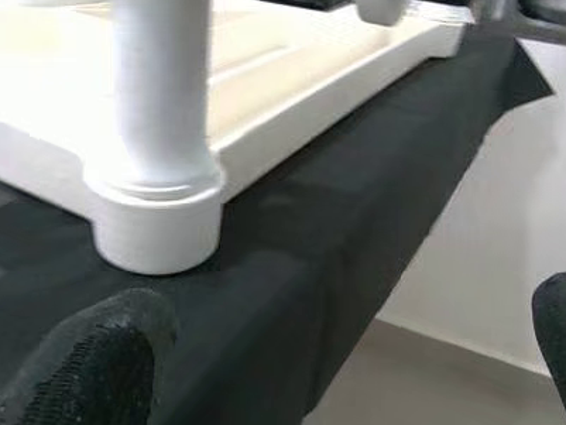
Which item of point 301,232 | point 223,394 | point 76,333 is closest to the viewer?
point 76,333

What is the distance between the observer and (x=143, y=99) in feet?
0.726

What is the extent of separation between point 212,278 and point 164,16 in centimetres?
11.2

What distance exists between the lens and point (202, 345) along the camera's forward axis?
0.224 m

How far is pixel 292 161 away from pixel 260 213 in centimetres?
6.7

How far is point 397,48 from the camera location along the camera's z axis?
0.492 m

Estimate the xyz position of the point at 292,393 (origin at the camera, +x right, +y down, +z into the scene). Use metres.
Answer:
(0.005, 0.089, 0.280)

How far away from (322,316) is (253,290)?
0.055 m

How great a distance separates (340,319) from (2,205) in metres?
0.188

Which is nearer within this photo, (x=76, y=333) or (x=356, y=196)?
(x=76, y=333)

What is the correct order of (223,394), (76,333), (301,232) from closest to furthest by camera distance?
(76,333), (223,394), (301,232)

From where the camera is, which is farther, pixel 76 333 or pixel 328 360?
pixel 328 360

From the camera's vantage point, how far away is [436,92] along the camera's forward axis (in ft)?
1.722

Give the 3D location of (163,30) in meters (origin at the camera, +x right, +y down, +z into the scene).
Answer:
(-0.042, -0.063, 0.207)

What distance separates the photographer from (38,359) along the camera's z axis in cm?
7.4

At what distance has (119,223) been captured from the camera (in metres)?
0.245

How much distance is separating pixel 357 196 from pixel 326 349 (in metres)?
0.091

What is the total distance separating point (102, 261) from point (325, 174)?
0.484 feet

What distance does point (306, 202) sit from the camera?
0.327 metres

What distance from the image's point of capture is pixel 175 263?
25.0 cm

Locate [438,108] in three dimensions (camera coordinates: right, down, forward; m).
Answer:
(0.134, -0.090, 0.493)

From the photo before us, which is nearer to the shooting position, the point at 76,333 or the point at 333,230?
the point at 76,333

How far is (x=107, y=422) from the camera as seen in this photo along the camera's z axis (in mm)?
73
